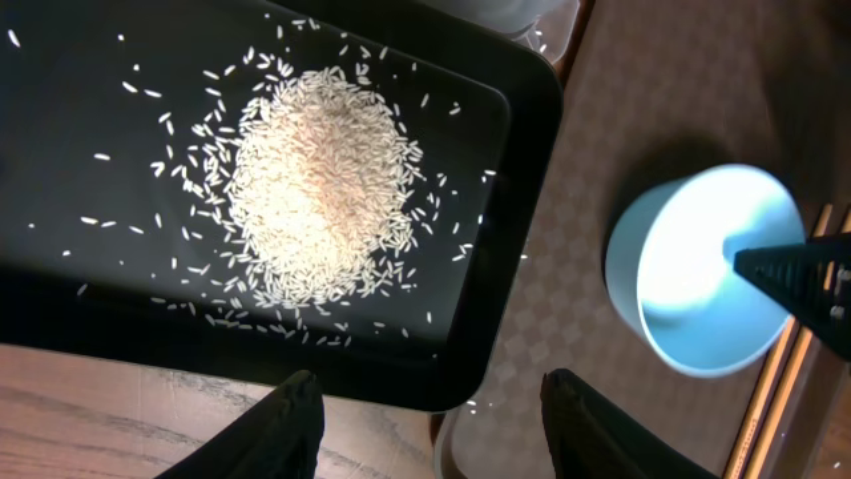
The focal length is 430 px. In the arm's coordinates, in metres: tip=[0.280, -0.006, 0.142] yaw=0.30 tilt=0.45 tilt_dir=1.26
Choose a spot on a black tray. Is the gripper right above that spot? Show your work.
Black tray: at (72, 117)
Going straight down, the gripper lands at: (355, 276)
Error right in the image: about -0.130 m
Error up in the image: about 0.080 m
Image right, in the arm's axes = (cos(yaw), sin(yaw)) = (cos(0.30), sin(0.30)) = (0.955, 0.296)
Image up, in the arm's axes = (-sin(yaw), cos(yaw)) = (-0.296, 0.955)
Move = error right * image right + error up * image up = -0.130 * (0.955, 0.296) + 0.080 * (-0.296, 0.955) = (-0.148, 0.038) m
Goal = tip + move = (0.280, -0.006) + (-0.148, 0.038) = (0.132, 0.032) m
Length of the move = sqrt((-0.148)^2 + 0.038^2) = 0.153 m
Lined up (within 0.02 m)? 0.153 >= 0.02, so no
